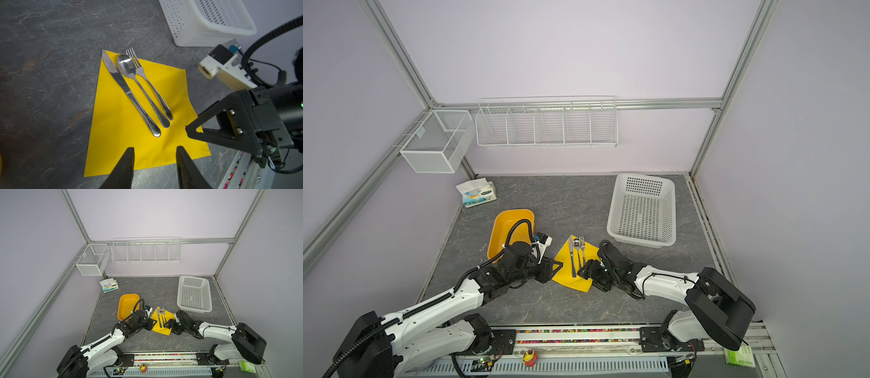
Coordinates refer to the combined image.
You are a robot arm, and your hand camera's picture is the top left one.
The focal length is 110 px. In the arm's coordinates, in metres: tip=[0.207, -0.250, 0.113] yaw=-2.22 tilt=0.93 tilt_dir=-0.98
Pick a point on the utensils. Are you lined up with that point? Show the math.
Utensils: at (147, 99)
Spot straight below the gripper: (128, 148)
Gap right in the image ≈ 0.031 m
Gap up in the image ≈ 0.084 m
Image right, in the arm's axes = (cos(yaw), sin(yaw)) = (cos(-2.22), sin(-2.22)) = (-0.605, -0.797)
Image up, in the arm's axes = (-sin(yaw), cos(yaw)) = (0.797, -0.605)
Move = gap right × image right + gap up × image up = 0.031 × (-0.605, -0.797) + 0.084 × (0.797, -0.605) = (0.048, -0.076) m
Target = tip + move = (0.207, -0.250) + (0.048, -0.076) = (0.255, -0.326) m
Length of the move = √(0.048² + (-0.076)²) = 0.090 m
Lined up (within 0.02 m)? 0.090 ≥ 0.02, so no
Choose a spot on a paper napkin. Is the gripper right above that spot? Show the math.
Paper napkin: at (114, 127)
Spot straight below the gripper: (128, 148)
Gap right in the image ≈ -0.025 m
Gap up in the image ≈ 0.029 m
Image right, in the arm's axes = (cos(yaw), sin(yaw)) = (cos(-2.22), sin(-2.22)) = (-0.605, -0.797)
Image up, in the arm's axes = (-sin(yaw), cos(yaw)) = (0.797, -0.605)
Move = gap right × image right + gap up × image up = -0.025 × (-0.605, -0.797) + 0.029 × (0.797, -0.605) = (0.038, 0.002) m
Target = tip + move = (0.207, -0.250) + (0.038, 0.002) = (0.245, -0.248) m
Length of the move = √(0.038² + 0.002²) = 0.038 m
Lined up (within 0.02 m)? 0.038 ≥ 0.02, so no
